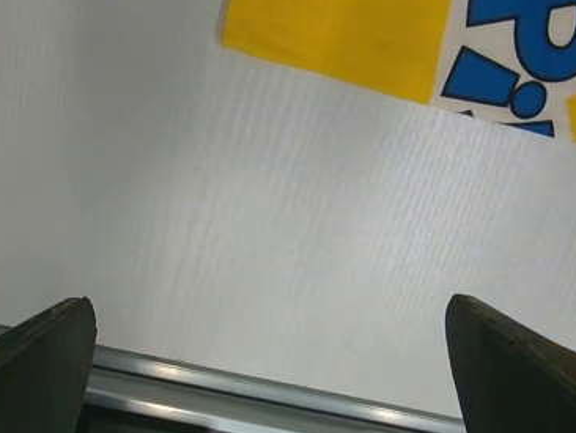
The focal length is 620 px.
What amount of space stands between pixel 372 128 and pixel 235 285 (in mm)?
105

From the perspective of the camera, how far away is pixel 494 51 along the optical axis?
28.3 centimetres

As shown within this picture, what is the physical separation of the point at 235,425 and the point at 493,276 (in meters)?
0.164

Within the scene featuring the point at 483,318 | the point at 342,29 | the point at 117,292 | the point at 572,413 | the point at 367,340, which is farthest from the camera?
the point at 367,340

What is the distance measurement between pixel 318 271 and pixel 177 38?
0.133 metres

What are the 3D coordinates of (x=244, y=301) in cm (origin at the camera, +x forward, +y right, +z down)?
(31.9, -2.3, 4.4)

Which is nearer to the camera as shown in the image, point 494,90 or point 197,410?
point 494,90

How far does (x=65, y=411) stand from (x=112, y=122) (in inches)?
7.13

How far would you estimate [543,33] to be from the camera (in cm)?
28.2

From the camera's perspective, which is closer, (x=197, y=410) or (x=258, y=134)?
(x=258, y=134)

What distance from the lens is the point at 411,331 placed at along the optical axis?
0.332m

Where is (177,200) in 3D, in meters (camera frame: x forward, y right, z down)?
(0.297, -0.054, -0.007)

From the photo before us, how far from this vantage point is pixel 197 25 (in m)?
0.271

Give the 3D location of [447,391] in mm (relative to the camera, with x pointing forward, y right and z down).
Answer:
(348, 90, 99)

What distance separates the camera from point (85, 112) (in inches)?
11.02

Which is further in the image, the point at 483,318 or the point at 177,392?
the point at 177,392

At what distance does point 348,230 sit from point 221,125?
82mm

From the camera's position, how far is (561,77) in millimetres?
290

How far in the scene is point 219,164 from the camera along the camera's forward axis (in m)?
0.293

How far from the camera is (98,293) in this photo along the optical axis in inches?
12.28

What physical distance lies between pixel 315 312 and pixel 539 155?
136 millimetres

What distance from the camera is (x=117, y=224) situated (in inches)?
11.80

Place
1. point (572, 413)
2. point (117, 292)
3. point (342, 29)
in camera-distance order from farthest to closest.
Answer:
1. point (117, 292)
2. point (342, 29)
3. point (572, 413)
